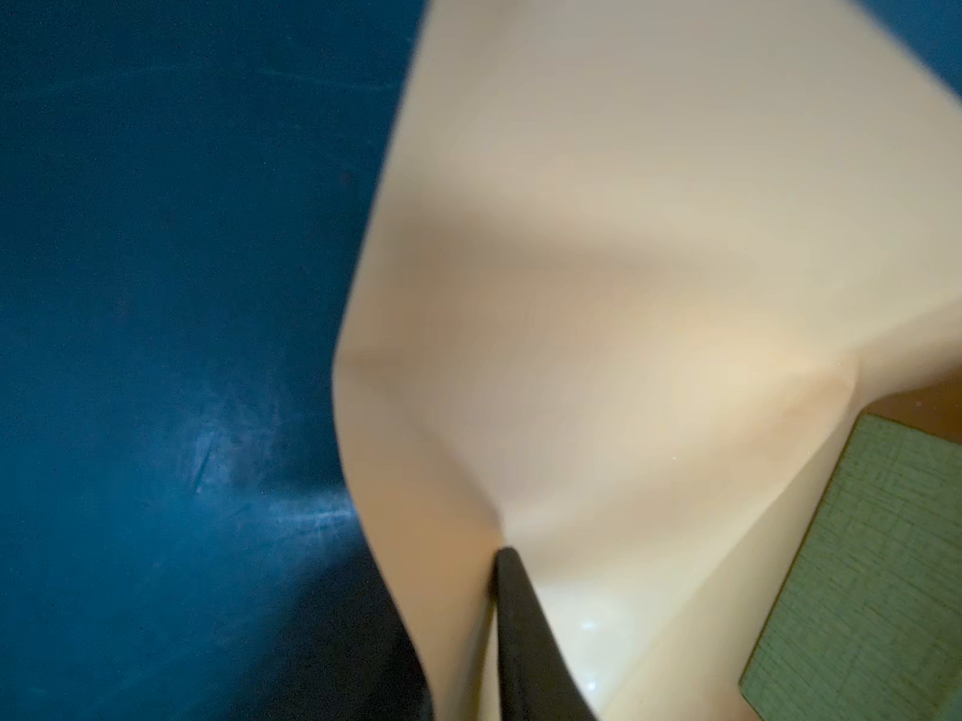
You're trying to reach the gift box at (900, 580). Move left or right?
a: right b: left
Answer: a: right
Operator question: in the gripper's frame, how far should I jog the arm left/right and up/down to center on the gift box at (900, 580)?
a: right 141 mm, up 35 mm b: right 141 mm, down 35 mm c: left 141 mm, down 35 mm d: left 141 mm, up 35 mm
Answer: b: right 141 mm, down 35 mm
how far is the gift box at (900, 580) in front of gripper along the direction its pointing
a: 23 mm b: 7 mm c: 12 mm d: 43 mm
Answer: a: 23 mm
